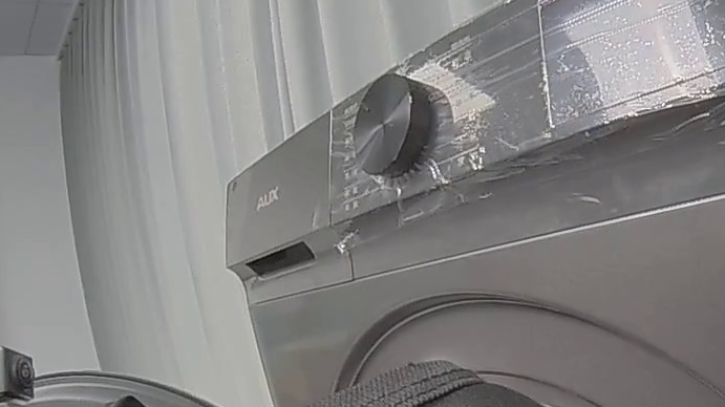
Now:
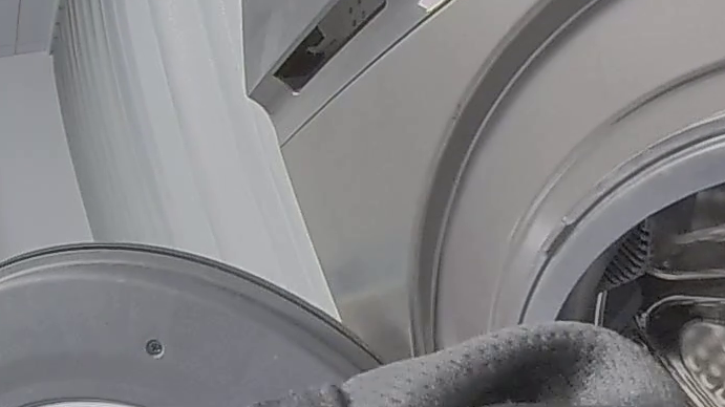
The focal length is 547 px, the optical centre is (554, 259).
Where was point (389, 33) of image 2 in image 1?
[314, 279]
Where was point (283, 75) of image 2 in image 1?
[251, 265]
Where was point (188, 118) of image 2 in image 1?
[181, 168]
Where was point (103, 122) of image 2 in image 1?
[101, 146]
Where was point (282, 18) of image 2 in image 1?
[251, 232]
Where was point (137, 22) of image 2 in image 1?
[146, 64]
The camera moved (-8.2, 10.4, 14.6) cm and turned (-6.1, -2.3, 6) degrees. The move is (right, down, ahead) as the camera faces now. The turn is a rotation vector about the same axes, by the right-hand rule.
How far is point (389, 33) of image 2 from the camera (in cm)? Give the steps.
In image 1: (314, 279)
Lens distortion: too large to triangulate
Depth ≈ 25.2 cm
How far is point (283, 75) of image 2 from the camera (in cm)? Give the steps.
In image 1: (251, 265)
Lens distortion: too large to triangulate
Depth ≈ 32.0 cm
